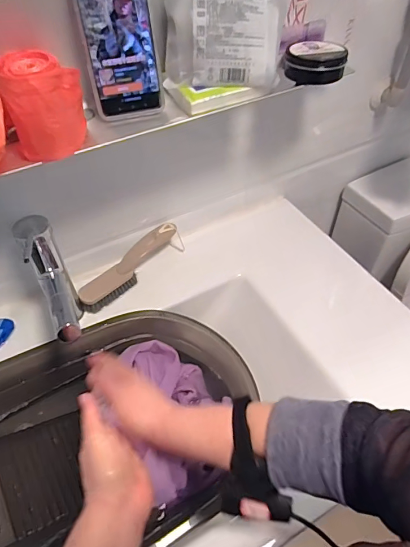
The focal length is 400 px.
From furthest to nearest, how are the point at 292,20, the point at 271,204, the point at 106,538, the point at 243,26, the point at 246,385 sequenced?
1. the point at 271,204
2. the point at 246,385
3. the point at 292,20
4. the point at 243,26
5. the point at 106,538

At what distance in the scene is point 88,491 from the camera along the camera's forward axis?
1.200 feet

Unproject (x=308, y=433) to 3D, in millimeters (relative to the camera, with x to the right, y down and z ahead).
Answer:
(90, 139, 346)

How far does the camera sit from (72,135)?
1.421 ft

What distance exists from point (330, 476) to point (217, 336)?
353 mm

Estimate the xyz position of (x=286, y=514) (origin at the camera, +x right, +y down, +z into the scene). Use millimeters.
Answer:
(79, 233, 386)

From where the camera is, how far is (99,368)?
486mm

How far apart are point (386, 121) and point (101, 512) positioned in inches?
36.86

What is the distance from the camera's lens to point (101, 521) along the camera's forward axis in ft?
1.124

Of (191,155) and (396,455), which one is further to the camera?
(191,155)

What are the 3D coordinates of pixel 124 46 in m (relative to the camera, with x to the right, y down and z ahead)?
(-0.091, -0.256, 0.448)

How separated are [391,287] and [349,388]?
0.306 metres

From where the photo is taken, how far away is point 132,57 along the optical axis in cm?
45.7

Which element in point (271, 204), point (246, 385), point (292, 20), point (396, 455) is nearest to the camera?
point (396, 455)

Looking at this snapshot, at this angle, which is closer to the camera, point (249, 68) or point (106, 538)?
point (106, 538)

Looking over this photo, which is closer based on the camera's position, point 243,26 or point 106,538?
point 106,538

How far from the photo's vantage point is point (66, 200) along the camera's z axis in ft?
2.133

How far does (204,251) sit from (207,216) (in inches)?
3.48

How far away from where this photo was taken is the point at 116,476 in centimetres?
36.5

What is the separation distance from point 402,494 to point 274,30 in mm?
487

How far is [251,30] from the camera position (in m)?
0.470

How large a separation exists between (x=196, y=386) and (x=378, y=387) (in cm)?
34.7

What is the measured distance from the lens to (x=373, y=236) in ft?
3.098
